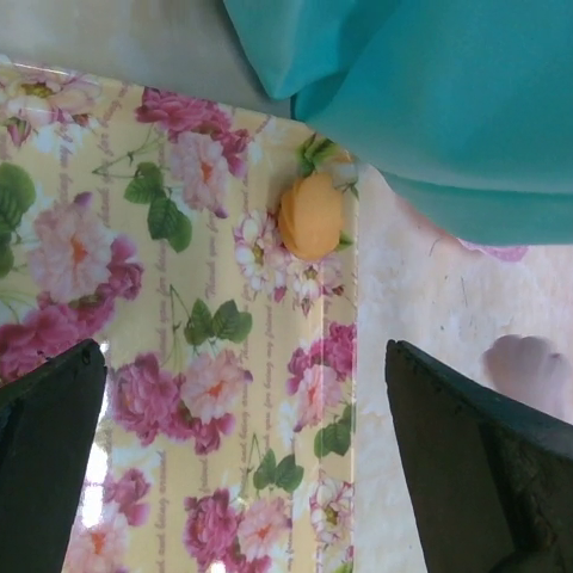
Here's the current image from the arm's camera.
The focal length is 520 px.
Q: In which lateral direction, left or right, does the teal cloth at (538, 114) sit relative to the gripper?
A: right
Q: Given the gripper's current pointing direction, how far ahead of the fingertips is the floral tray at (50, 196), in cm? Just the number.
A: 5.4
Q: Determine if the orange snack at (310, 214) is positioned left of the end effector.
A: No.
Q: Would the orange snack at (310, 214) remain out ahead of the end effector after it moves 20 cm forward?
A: No.
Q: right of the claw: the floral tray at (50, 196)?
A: No.
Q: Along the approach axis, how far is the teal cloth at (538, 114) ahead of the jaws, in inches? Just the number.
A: 1.4
